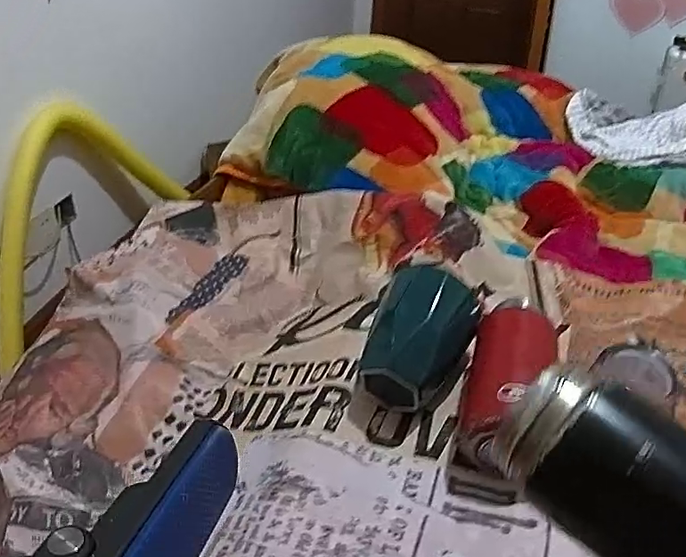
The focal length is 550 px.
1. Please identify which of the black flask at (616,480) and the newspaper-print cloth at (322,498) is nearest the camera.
The black flask.
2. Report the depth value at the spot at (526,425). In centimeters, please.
About 17.1 cm.
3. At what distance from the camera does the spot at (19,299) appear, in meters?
It's about 1.070 m away.
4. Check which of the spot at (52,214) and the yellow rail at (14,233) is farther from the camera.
The spot at (52,214) sits farther back.
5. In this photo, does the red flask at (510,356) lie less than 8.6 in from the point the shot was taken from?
No
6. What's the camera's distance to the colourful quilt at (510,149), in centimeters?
I'd say 93.0 cm.
